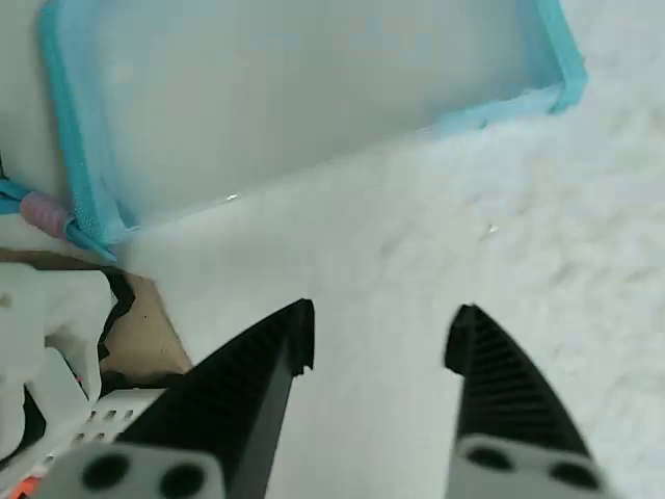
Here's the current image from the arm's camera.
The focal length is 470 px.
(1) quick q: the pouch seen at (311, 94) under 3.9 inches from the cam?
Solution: no
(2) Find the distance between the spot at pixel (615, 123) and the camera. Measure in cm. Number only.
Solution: 21.3
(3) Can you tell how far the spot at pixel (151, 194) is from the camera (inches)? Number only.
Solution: 8.7
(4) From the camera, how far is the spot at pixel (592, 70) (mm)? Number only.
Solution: 214
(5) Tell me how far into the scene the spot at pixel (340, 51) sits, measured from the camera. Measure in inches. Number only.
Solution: 8.6
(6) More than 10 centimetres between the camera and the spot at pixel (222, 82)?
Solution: yes
